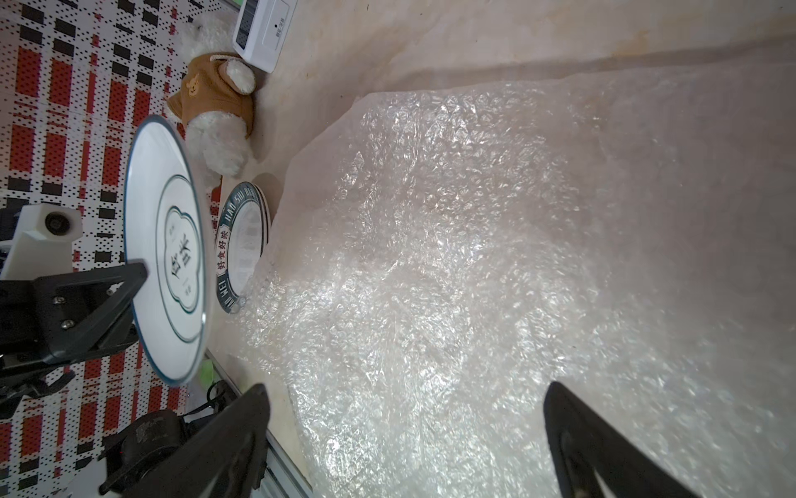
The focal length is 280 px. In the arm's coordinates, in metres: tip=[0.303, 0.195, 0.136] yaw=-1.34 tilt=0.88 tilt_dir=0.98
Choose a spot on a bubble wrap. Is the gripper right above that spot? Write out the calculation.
Bubble wrap: at (523, 234)
Spot straight below the gripper: (513, 348)
Error right in the image ~ 0.011 m
Error up in the image ~ 0.070 m
Image right, in the arm's axes = (cos(yaw), sin(yaw)) = (cos(-1.34), sin(-1.34)) = (0.229, -0.973)
Image up, in the arm's axes = (-sin(yaw), cos(yaw)) = (0.973, 0.229)
Move = error right * image right + error up * image up = 0.011 * (0.229, -0.973) + 0.070 * (0.973, 0.229) = (0.071, 0.005) m
Target = tip + move = (0.303, 0.195) + (0.071, 0.005) = (0.374, 0.200) m
Length of the move = sqrt(0.071**2 + 0.005**2) = 0.071 m
Lined up (within 0.02 m)? 0.071 >= 0.02, so no
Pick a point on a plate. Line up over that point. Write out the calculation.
Plate: at (167, 213)
Spot straight below the gripper: (513, 348)
Error right in the image ~ -0.213 m
Error up in the image ~ 0.088 m
Image right, in the arm's axes = (cos(yaw), sin(yaw)) = (cos(-1.34), sin(-1.34)) = (0.229, -0.973)
Image up, in the arm's axes = (-sin(yaw), cos(yaw)) = (0.973, 0.229)
Move = error right * image right + error up * image up = -0.213 * (0.229, -0.973) + 0.088 * (0.973, 0.229) = (0.037, 0.227) m
Target = tip + move = (0.303, 0.195) + (0.037, 0.227) = (0.340, 0.422) m
Length of the move = sqrt(0.037**2 + 0.227**2) = 0.230 m
Lined up to begin with (within 0.02 m)? 0.230 >= 0.02, so no
